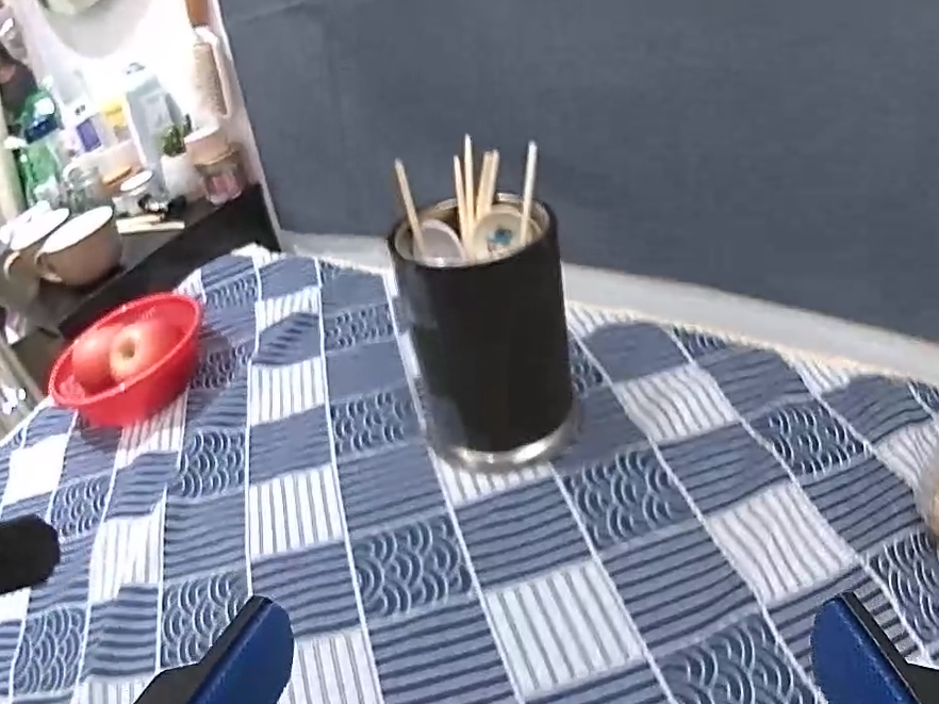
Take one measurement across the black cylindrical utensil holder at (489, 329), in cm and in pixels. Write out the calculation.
Real size ≈ 10.0 cm
Opposite edges: (414, 350), (567, 329)
Apparent size = √((567 - 414)² + (350 - 329)²) = 154 px
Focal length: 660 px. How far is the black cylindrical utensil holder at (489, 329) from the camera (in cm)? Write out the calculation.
Distance from the camera = focal length × real size / apparent size = 660 × 10.0 / 154 = 42.9 cm
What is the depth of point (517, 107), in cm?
56.0
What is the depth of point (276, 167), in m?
0.77
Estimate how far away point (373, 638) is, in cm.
36.5
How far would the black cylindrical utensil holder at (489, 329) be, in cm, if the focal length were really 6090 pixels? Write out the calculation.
Distance from the camera = focal length × real size / apparent size = 6090 × 10.0 / 154 = 395.5 cm
